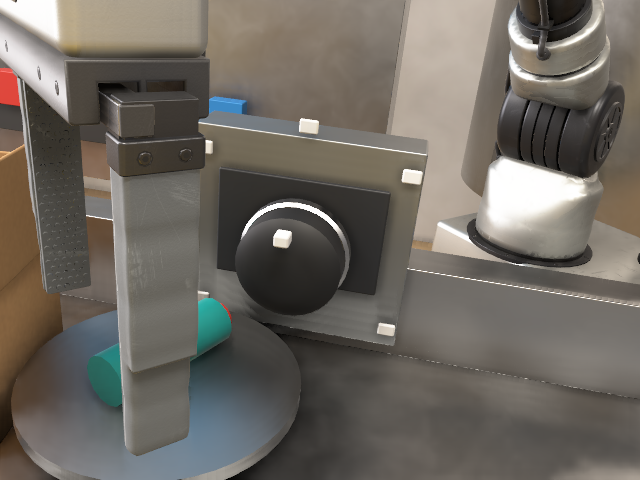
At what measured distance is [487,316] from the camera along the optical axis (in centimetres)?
56.7

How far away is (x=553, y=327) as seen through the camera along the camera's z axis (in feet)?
1.835

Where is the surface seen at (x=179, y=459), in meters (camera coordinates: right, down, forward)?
(-0.094, 0.146, 0.394)

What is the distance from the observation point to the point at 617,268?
28.06 inches

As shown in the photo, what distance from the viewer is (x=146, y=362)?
0.210m

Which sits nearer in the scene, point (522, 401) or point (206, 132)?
point (206, 132)

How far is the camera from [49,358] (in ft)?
1.563

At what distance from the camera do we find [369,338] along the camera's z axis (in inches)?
22.20

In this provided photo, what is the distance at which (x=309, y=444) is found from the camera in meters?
0.478

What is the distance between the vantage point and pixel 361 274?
52.9 centimetres

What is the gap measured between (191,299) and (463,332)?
0.418 meters

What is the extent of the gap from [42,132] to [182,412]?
16.1cm

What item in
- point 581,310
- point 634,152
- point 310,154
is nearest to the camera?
point 310,154

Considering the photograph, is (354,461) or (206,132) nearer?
(354,461)

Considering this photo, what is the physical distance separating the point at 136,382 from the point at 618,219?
1067 mm

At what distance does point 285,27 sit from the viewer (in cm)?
97.1

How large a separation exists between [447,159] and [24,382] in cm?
266.7

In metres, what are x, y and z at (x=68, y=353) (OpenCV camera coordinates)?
(-0.205, 0.092, 0.482)

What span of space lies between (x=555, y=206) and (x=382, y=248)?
0.909 feet

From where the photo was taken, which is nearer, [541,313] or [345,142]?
[345,142]

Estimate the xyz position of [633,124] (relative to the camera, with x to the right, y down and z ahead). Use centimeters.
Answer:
(54.0, -19.9, 102.0)

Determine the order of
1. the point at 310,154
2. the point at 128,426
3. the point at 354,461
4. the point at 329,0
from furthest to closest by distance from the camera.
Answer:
the point at 329,0
the point at 310,154
the point at 354,461
the point at 128,426

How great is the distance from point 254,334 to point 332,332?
0.079 m
